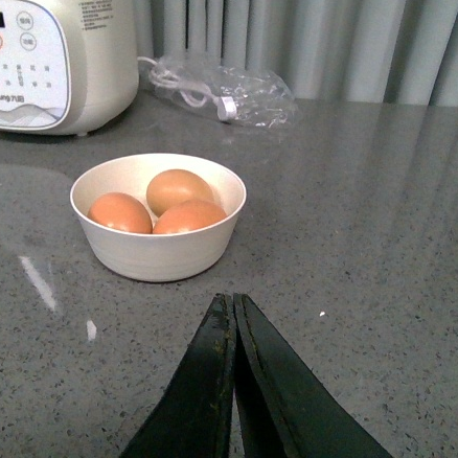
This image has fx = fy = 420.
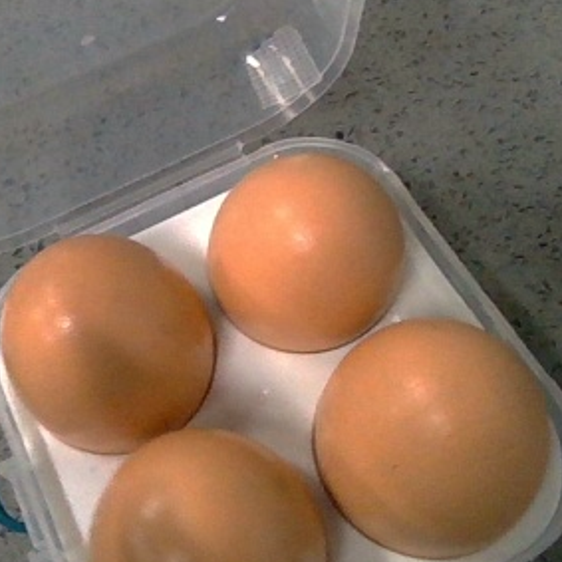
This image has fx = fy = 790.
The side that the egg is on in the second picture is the right.
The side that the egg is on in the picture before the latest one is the left.
